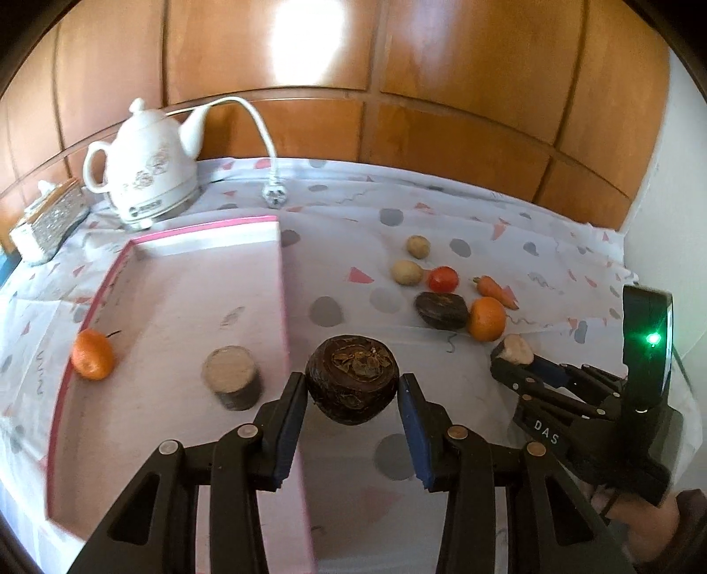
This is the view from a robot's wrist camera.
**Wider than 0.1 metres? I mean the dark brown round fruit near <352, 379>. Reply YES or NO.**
NO

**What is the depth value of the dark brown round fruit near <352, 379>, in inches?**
4.4 inches

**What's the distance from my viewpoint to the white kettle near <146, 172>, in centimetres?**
25.3 centimetres

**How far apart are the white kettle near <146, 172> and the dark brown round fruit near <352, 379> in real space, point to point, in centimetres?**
37.4 centimetres

